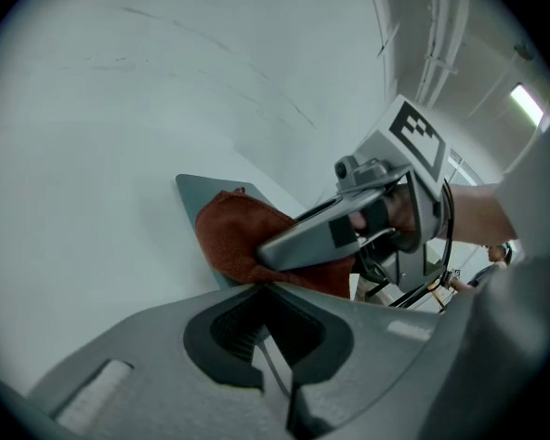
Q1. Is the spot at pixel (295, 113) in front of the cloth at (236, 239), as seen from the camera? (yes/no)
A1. No

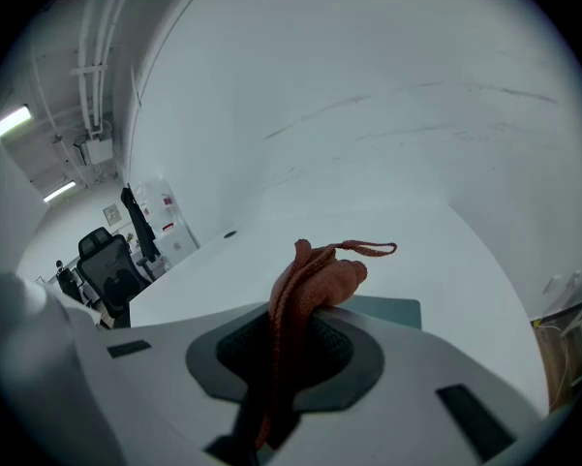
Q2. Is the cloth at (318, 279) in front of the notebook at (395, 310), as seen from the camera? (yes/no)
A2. Yes

